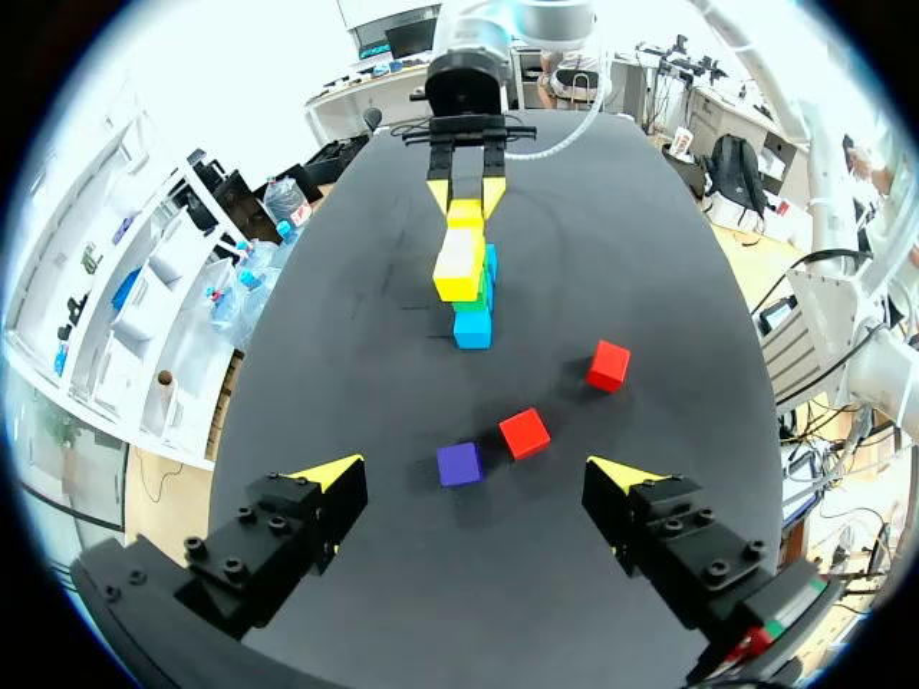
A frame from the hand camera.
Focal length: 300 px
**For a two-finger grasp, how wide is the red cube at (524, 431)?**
3.0 centimetres.

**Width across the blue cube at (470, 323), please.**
3.2 centimetres.

